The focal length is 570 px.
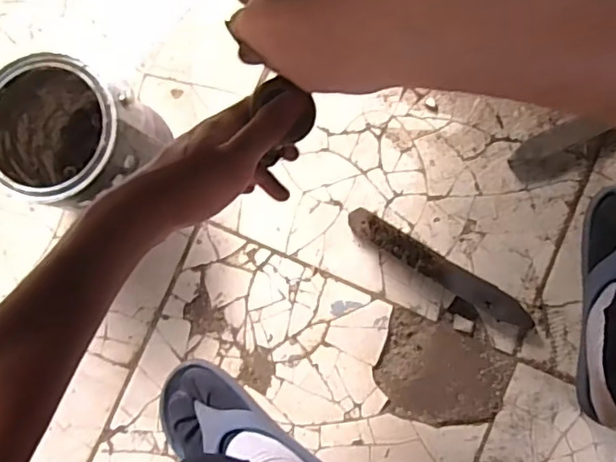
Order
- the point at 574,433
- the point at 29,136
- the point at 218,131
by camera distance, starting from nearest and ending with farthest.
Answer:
1. the point at 218,131
2. the point at 574,433
3. the point at 29,136

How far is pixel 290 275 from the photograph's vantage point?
0.682 m

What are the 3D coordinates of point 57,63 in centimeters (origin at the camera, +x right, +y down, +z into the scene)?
(-24.8, -16.7, 58.3)

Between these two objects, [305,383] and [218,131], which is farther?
[305,383]

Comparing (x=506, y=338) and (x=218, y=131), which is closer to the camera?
(x=218, y=131)

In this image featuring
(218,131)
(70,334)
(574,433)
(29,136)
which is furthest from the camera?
(29,136)

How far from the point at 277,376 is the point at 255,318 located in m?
0.073

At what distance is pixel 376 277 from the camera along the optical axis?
666 mm

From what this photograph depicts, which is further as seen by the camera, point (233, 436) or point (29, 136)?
point (29, 136)

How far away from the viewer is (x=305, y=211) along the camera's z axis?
68.8 cm

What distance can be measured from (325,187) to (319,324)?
0.537ft

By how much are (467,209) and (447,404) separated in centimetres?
22.4

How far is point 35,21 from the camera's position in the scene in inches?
29.74

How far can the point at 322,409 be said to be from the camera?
2.147ft

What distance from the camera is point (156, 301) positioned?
0.703 metres

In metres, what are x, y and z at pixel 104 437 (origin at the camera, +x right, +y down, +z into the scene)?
(-0.237, 0.241, 0.683)

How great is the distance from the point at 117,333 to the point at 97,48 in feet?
1.166

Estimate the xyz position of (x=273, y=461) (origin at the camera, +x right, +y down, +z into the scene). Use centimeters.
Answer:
(-3.3, 22.5, 56.1)

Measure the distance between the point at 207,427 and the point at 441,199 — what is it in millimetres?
364

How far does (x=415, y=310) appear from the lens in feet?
2.155

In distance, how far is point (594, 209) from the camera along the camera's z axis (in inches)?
23.95

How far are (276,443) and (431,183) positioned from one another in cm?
33.9

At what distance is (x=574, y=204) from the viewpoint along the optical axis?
637mm
